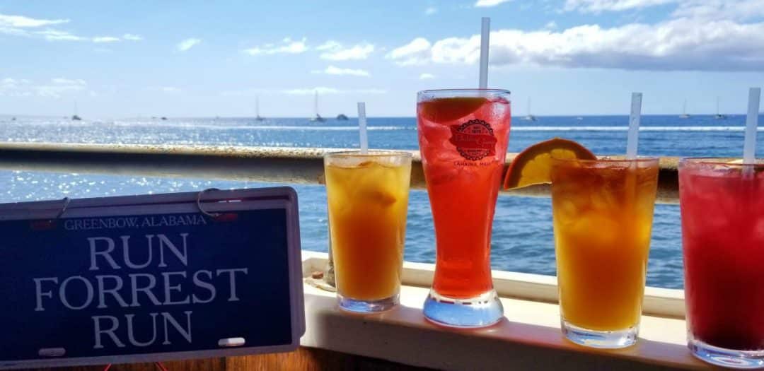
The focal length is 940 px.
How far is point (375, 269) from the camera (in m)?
0.865
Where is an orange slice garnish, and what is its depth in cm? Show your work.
Location: (542, 162)
Opposite edges: (504, 179), (580, 144)
Size in pixels = √((580 - 504)² + (179 - 144)²) = 84 px
Actual size ≈ 7.0 cm
Distance from the camera = focal length × actual size / size in pixels = 940 × 7.0 / 84 = 78.3 cm
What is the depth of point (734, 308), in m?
0.734
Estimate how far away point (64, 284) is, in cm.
77.5
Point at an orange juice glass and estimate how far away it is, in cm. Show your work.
Location: (602, 245)
Opposite edges: (599, 345), (605, 160)
Size in pixels = √((605 - 599)² + (345 - 160)²) = 185 px
Actual size ≈ 15.1 cm
Distance from the camera = focal length × actual size / size in pixels = 940 × 15.1 / 185 = 76.7 cm
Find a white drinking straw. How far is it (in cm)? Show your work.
Location: (484, 51)
Opposite edges: (483, 87), (485, 17)
Size in pixels = √((485 - 483)² + (87 - 17)²) = 70 px
Actual size ≈ 6.2 cm
Distance from the camera = focal length × actual size / size in pixels = 940 × 6.2 / 70 = 83.3 cm
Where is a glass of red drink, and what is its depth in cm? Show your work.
Location: (462, 197)
Opposite edges: (462, 325), (465, 89)
Size in pixels = √((465 - 462)² + (325 - 89)²) = 236 px
Actual size ≈ 20.6 cm
Distance from the camera = focal length × actual size / size in pixels = 940 × 20.6 / 236 = 82.1 cm
